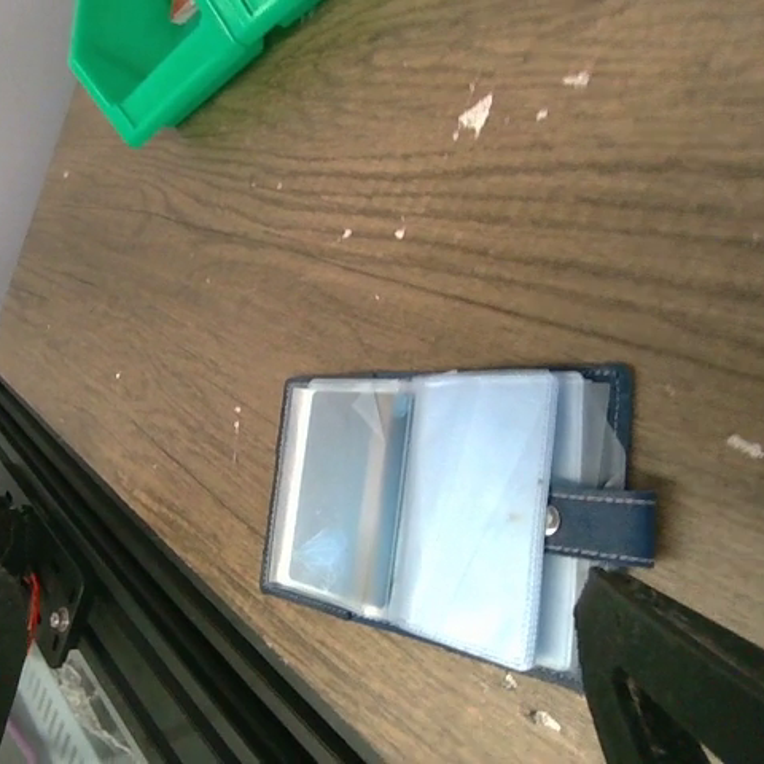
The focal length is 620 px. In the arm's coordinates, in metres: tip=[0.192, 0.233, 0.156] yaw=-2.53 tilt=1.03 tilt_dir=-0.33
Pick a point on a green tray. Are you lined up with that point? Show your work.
Green tray: pixel (161, 67)
Where the gripper would land if lowered straight down: (621, 601)
Gap right in the picture: about -0.204 m
Gap up in the picture: about 0.313 m
Picture right, in the arm's axes = (cos(yaw), sin(yaw)) = (cos(-2.53), sin(-2.53)) = (-0.819, -0.574)
Picture up, in the arm's axes = (-sin(yaw), cos(yaw)) = (0.574, -0.819)
Move = gap right * picture right + gap up * picture up = -0.204 * (-0.819, -0.574) + 0.313 * (0.574, -0.819) = (0.347, -0.139) m
Goal = tip + move = (0.192, 0.233) + (0.347, -0.139) = (0.539, 0.094) m
Length of the move = sqrt(0.347^2 + (-0.139)^2) = 0.374 m
Lined up (within 0.02 m)? 0.374 >= 0.02, so no
